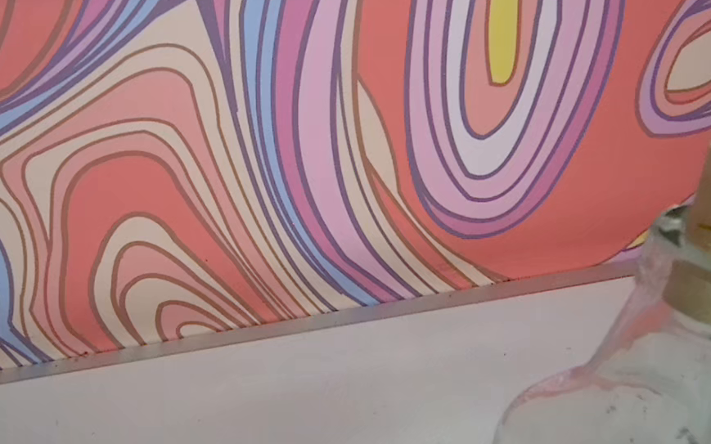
Tell me how far into the scene point column 158, row 325 sits, measured from the camera. Reply in plain English.
It's about 45.7 centimetres away.
I'd like the distance from the camera to point column 336, row 10. Reply in plain English.
I'd estimate 39.2 centimetres.
Taking depth into account, what's the distance between point column 336, row 10 and point column 158, row 325? Reply in plain English.
About 28.2 centimetres apart.
Work out how far point column 450, row 423 is from the camera's viewpoint. Reply in plain English.
41.1 centimetres from the camera.
From point column 450, row 423, how far is point column 63, row 289? Reply in plain English.
Somewhere around 30.9 centimetres.
What's nearer the camera in this picture, point column 516, row 428 or point column 280, row 359? Reply in plain English.
Point column 516, row 428 is closer to the camera.
Tell me the distance between point column 397, row 427 and point column 280, row 359. Reply in plain English.
It comes to 10.2 centimetres.
